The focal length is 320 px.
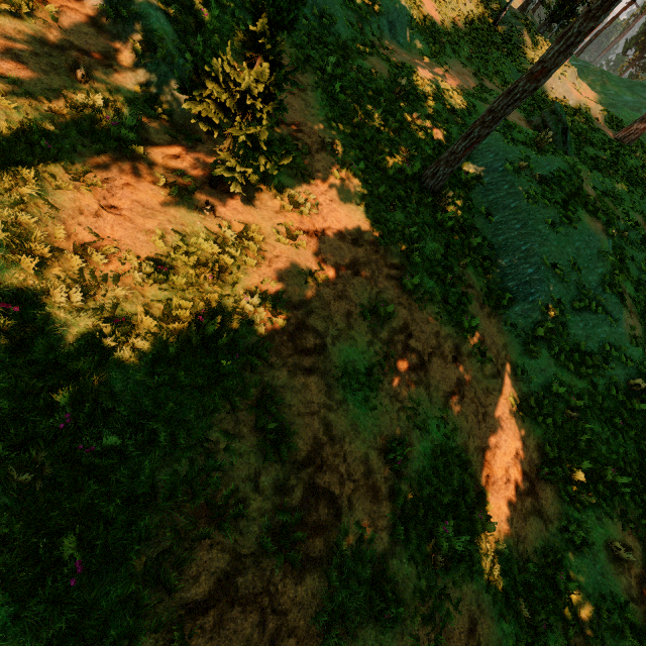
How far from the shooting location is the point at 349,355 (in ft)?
22.9

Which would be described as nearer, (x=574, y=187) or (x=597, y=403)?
(x=597, y=403)

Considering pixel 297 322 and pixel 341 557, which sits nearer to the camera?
pixel 341 557

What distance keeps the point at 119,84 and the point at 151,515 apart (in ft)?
25.8

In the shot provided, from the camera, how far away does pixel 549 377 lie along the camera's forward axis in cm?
1010

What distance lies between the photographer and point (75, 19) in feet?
21.2

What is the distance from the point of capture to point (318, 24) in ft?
40.5

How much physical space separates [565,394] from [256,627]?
1007 cm

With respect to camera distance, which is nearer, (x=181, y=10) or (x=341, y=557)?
(x=341, y=557)

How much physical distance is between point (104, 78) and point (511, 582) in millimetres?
13065

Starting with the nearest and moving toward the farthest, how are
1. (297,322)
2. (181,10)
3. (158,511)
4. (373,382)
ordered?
(158,511) < (297,322) < (373,382) < (181,10)

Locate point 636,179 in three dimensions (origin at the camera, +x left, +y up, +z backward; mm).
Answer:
(-18936, 8691, -19516)

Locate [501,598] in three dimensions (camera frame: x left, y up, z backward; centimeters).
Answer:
(-352, -544, -638)

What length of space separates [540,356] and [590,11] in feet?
29.0

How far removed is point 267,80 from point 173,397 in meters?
5.07

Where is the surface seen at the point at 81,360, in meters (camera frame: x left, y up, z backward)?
(3.19, -0.50, -4.27)

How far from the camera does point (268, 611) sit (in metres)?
4.24

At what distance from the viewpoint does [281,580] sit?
14.7ft

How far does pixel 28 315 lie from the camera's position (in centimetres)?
419

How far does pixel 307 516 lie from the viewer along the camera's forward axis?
16.7 feet

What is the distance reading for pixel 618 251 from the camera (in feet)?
47.0

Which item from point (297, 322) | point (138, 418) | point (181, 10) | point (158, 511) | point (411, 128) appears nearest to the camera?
point (158, 511)

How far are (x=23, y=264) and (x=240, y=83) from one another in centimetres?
410
